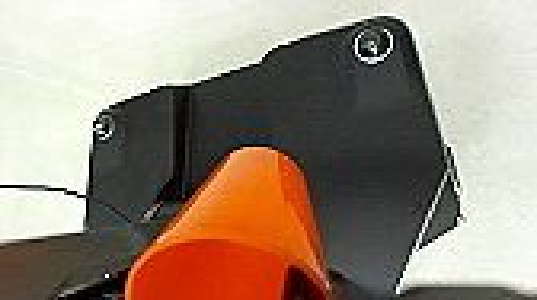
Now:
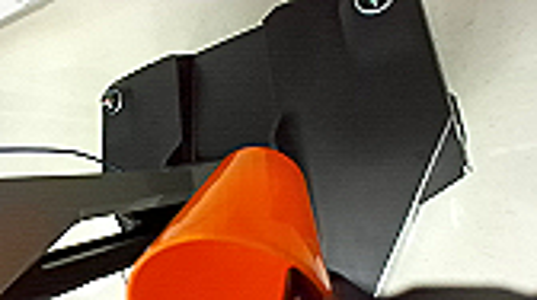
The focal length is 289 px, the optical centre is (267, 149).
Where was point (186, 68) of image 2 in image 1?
[182, 99]
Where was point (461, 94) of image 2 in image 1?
[452, 139]
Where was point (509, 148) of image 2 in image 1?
[499, 195]
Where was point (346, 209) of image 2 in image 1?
[342, 256]
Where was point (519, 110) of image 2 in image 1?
[507, 158]
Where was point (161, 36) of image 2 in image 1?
[158, 63]
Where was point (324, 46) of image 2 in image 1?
[323, 89]
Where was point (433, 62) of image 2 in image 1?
[429, 112]
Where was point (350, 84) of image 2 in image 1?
[347, 128]
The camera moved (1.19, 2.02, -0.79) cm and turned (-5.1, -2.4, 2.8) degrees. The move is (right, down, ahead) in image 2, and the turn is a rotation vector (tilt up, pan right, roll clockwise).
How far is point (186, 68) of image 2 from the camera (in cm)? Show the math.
Match in image 1: (182, 99)
Lens distortion: small
Without the rotation = (182, 99) rotated by (5.1, 2.4, -2.8) degrees = (191, 77)
Parallax in y = 77 - 68 = 9 px, too small to triangulate
Depth ~ 57.7 cm
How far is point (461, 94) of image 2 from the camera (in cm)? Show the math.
Match in image 1: (452, 139)
Lens distortion: small
Without the rotation = (452, 139) rotated by (5.1, 2.4, -2.8) degrees = (470, 103)
Parallax in x = 470 - 461 = 9 px, too small to triangulate
Depth ~ 59.2 cm
